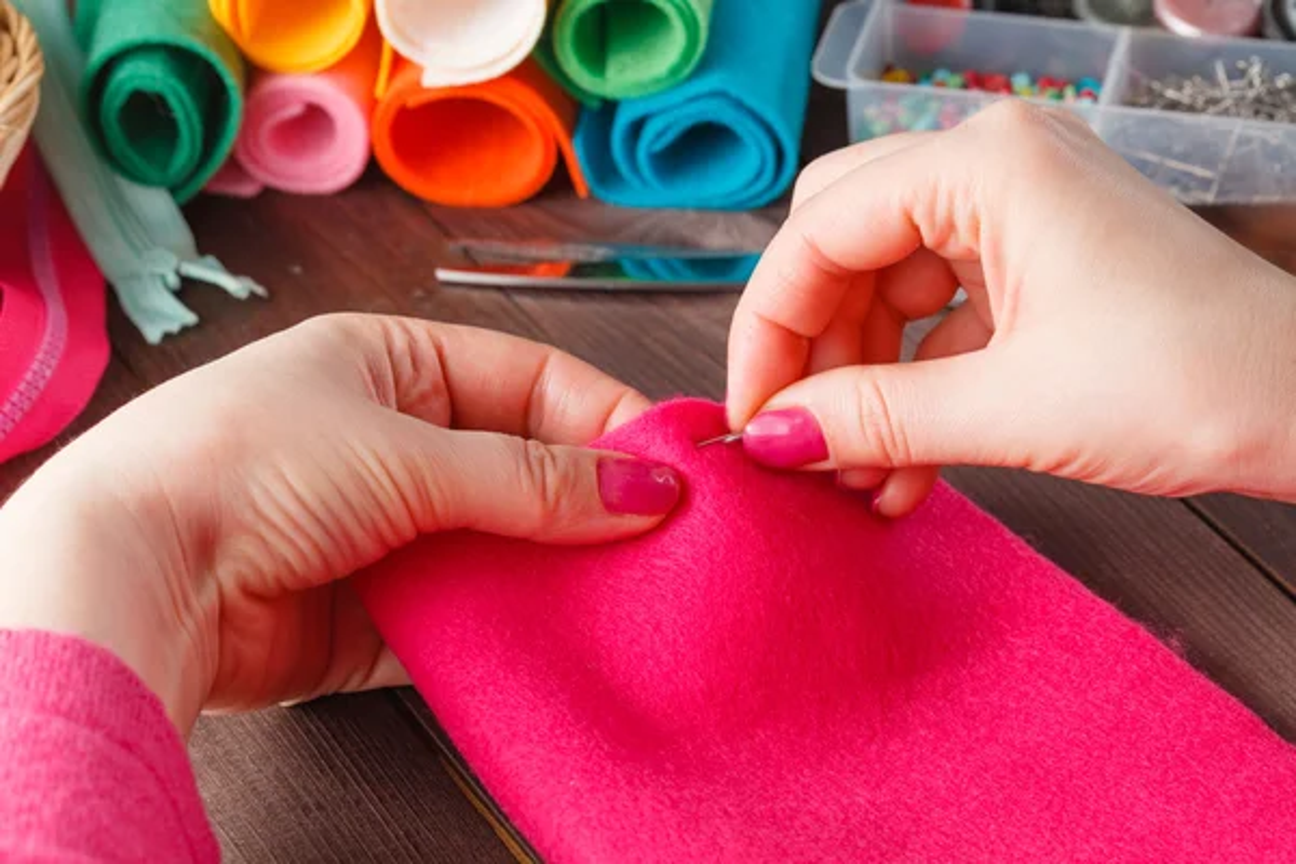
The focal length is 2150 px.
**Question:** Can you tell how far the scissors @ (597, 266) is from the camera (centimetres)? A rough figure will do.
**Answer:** 60 cm.

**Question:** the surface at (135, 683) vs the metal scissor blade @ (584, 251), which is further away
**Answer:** The metal scissor blade @ (584, 251).

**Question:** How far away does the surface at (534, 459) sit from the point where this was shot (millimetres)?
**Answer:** 472 mm.

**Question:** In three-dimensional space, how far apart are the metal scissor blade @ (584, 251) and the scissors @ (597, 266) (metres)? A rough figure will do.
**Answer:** 0.01 m.

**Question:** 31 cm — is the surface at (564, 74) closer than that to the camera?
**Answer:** No.

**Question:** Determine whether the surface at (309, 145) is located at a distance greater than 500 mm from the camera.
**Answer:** Yes.

